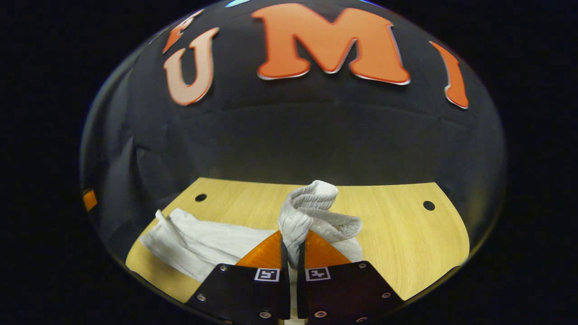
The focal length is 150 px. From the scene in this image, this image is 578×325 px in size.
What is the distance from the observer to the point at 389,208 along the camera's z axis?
32.7cm

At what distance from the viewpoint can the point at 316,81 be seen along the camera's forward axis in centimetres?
31.7

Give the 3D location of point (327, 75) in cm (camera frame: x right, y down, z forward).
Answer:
(9.8, -27.0, 30.2)

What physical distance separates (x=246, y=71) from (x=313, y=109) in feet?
0.778

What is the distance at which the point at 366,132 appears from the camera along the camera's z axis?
1.217ft

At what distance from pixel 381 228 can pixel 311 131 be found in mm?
353

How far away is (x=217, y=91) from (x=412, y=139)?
2.135 ft

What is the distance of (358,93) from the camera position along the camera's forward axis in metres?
0.317

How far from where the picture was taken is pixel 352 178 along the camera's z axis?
17.97 inches

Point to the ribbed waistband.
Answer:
(311, 207)

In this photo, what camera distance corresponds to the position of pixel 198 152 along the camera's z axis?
530mm

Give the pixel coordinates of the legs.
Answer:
[194,243]

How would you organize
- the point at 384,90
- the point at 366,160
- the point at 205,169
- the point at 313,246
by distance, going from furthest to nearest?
the point at 205,169 > the point at 366,160 > the point at 384,90 > the point at 313,246

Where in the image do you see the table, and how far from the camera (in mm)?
(397,234), 240 mm

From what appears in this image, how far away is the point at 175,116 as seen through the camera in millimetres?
442

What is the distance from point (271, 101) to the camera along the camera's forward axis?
1.212ft

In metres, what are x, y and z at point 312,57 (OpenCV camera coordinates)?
(0.060, -0.323, 0.272)

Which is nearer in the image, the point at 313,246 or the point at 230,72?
the point at 313,246

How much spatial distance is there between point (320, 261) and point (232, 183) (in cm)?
55.9

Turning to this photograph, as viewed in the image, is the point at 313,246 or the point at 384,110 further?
the point at 384,110
